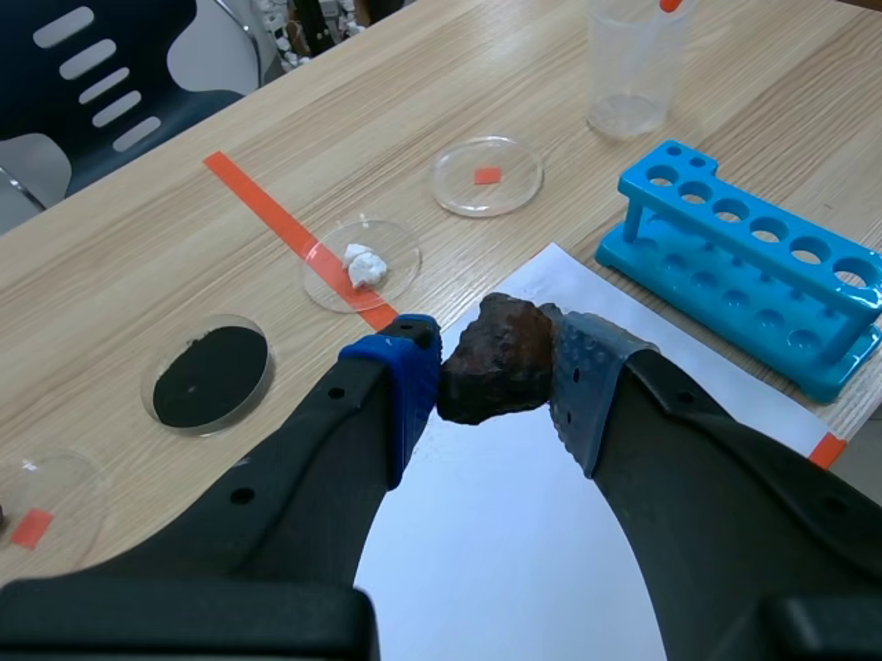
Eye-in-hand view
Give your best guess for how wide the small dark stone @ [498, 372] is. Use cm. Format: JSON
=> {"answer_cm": 2.6}
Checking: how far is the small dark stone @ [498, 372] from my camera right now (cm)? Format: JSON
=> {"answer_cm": 13.4}
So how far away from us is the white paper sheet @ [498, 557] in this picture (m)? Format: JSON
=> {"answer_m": 0.278}
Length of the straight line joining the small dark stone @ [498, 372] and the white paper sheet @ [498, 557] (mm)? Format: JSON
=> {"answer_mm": 178}
